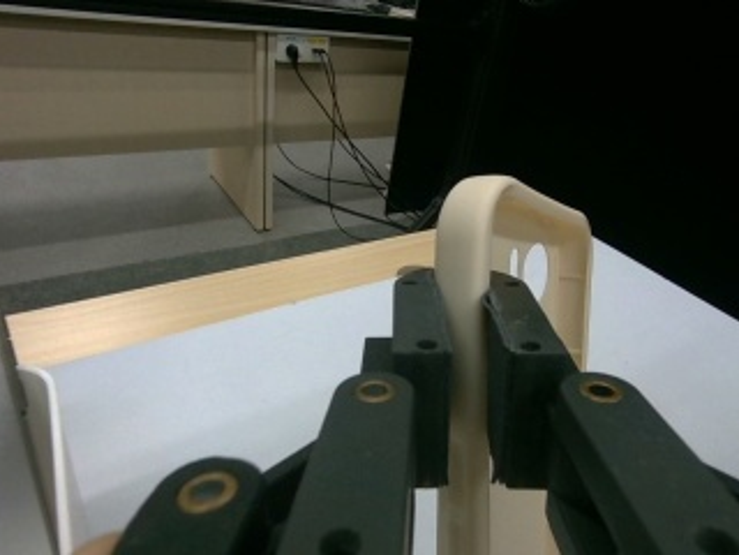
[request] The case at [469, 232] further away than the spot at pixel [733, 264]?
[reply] no
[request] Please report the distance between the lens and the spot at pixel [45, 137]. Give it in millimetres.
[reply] 1407
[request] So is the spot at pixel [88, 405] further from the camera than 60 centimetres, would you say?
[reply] no
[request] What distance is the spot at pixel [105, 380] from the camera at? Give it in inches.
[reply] 14
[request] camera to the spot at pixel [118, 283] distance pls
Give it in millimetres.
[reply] 1522
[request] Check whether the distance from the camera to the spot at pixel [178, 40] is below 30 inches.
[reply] no
